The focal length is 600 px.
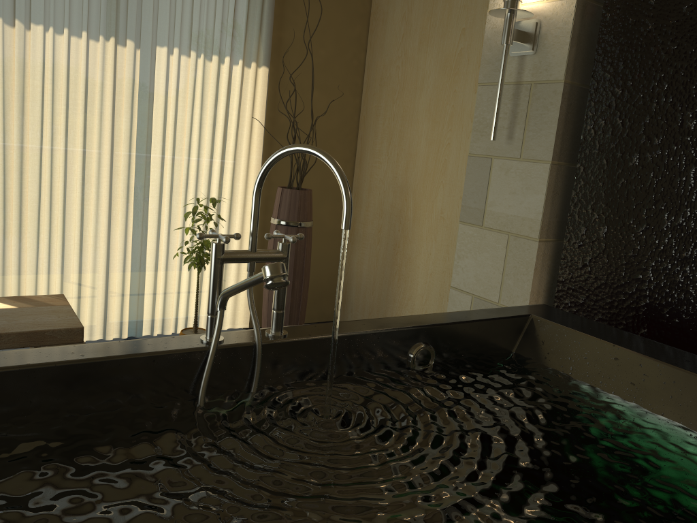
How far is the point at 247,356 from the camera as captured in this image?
4.53ft

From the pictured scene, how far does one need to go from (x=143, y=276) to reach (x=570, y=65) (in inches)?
95.7

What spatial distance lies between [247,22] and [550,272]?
219cm

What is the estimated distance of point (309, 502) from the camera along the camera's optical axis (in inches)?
38.6

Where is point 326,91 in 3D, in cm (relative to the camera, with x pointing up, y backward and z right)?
(102, -385, -14)

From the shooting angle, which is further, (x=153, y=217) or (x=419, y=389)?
(x=153, y=217)

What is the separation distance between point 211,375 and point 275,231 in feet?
1.19

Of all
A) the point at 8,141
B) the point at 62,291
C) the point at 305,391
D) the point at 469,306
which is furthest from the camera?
the point at 62,291

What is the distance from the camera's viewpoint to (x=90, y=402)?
47.5 inches

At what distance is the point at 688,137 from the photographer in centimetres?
194

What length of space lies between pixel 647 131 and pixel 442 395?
1.23 meters

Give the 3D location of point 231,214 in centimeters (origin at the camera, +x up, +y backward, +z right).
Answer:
(22, -362, -70)

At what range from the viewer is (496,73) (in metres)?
2.59

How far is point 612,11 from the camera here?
7.07 ft

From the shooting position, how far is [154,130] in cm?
329

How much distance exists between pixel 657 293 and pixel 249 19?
2.59m

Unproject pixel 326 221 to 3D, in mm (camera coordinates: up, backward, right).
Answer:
(205, -4047, -148)

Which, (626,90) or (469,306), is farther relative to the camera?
(469,306)

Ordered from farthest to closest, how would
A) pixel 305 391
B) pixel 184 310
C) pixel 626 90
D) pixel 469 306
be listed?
1. pixel 184 310
2. pixel 469 306
3. pixel 626 90
4. pixel 305 391

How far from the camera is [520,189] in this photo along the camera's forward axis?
249 centimetres

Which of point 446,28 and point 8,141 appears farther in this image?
point 446,28

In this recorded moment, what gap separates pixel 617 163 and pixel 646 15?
0.50 metres

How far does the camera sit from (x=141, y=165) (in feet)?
10.8
